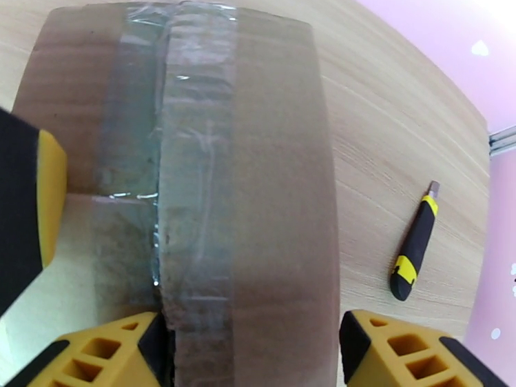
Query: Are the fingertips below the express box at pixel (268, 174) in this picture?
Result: yes
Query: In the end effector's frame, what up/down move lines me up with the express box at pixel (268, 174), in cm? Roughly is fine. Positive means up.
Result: 4
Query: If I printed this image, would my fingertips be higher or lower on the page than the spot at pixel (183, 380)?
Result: higher
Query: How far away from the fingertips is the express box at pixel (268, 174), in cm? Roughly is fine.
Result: 5
